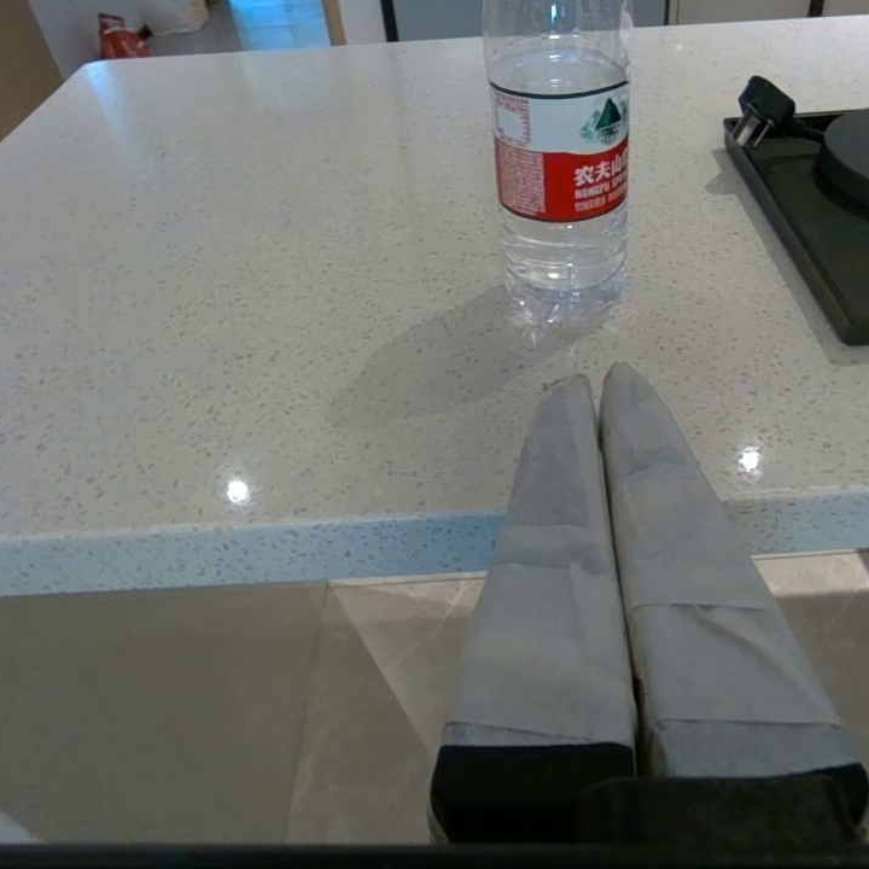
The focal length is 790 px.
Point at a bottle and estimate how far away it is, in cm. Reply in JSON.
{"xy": [557, 40], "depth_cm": 31.7}
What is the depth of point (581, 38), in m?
0.318
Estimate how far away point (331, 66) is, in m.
0.708
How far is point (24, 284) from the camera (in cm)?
46.4
